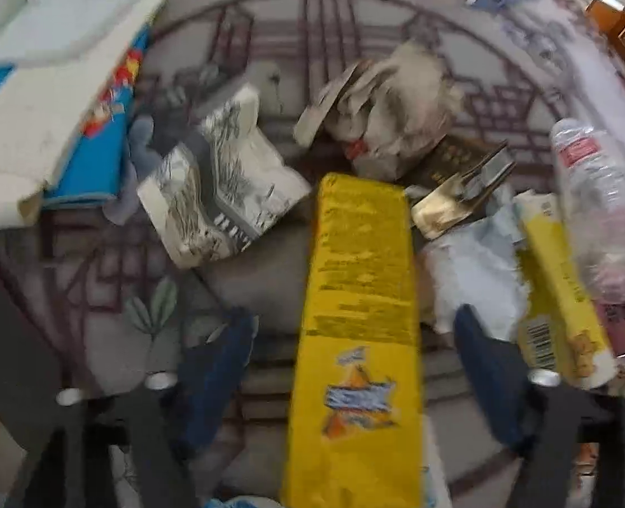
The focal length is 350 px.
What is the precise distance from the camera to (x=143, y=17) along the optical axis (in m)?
0.212

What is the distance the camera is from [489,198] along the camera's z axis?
0.528 feet

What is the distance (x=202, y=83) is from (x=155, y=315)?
166 millimetres

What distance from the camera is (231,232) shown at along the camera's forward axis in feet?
0.560

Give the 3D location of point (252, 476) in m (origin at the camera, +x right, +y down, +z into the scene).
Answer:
(-0.035, 0.120, 0.156)

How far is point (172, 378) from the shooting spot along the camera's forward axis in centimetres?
7.9

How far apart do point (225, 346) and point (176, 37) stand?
10.82 inches

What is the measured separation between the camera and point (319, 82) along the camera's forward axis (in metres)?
0.230

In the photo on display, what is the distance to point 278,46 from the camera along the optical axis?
0.785ft

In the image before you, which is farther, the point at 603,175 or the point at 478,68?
the point at 478,68

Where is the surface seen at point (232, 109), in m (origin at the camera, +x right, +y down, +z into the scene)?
(-0.042, -0.072, 0.161)

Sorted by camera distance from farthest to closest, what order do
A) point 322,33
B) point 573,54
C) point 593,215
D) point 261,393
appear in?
point 573,54 → point 322,33 → point 261,393 → point 593,215

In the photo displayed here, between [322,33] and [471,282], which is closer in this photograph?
[471,282]

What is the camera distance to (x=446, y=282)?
0.136m

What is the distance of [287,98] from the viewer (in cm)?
22.4

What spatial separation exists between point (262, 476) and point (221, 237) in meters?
0.128

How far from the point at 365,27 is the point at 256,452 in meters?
0.325

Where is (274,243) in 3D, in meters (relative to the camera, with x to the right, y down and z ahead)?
(-0.021, -0.006, 0.194)

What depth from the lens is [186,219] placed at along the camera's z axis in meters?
0.153

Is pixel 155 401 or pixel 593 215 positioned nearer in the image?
pixel 155 401

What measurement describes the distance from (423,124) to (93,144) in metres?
0.206

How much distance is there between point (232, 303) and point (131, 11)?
263mm

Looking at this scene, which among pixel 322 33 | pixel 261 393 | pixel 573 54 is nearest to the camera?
pixel 261 393
